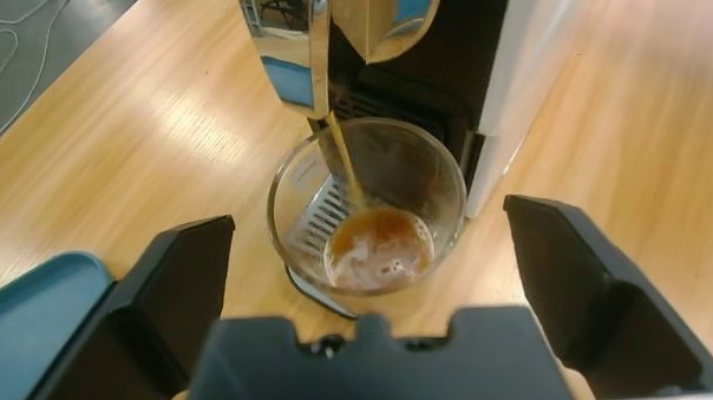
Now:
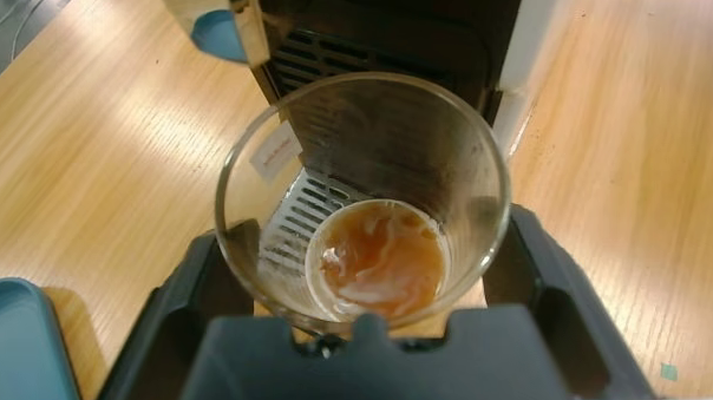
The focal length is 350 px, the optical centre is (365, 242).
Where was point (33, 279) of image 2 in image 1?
[96, 252]
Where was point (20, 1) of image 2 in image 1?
out of view
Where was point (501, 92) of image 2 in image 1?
[481, 135]
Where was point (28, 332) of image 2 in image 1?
[91, 295]
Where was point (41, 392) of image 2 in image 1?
hidden
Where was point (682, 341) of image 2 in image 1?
hidden
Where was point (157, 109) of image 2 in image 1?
[206, 115]
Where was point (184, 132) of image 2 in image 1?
[229, 136]
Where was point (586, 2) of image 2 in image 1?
[581, 44]
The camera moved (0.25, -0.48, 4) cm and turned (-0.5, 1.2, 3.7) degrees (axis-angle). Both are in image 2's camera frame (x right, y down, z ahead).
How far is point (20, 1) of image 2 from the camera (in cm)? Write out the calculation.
Match in image 1: out of view, so can't triangulate
Depth ≈ 167.5 cm
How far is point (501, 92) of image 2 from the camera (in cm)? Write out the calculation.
Match in image 1: (481, 135)
Lens distortion: small
Without the rotation = (481, 135) rotated by (0.5, -1.2, -3.7) degrees = (466, 125)
Parallax in x = 466 − 501 = -35 px
Pixels from centre = 466 − 365 = 101 px
Depth = (focal length × move right − pixels from centre × move ahead) / parallax = (350 × 0.25 − 101 × 4) / (-35) = (87.5 − 404) / (-35) = -316.5 / (-35) = 9.0 cm
